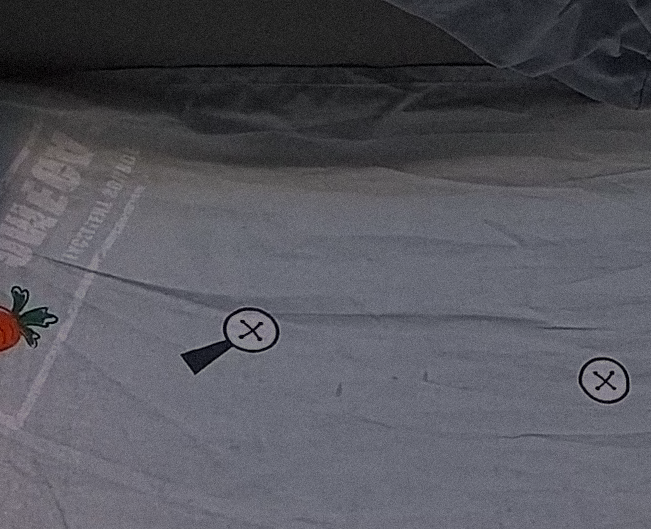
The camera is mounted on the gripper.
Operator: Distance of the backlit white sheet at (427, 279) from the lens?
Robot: 16.1in
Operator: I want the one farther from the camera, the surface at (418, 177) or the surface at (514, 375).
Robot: the surface at (418, 177)
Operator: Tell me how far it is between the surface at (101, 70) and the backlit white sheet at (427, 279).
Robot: 8.9in
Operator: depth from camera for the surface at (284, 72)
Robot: 16.6in
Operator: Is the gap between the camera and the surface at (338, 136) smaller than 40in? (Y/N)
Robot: Y
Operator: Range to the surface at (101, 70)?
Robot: 16.3in
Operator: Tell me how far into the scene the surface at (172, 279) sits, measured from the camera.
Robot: 15.6in
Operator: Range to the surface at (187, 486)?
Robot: 13.5in
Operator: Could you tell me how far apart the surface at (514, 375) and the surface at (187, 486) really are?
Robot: 6.8in
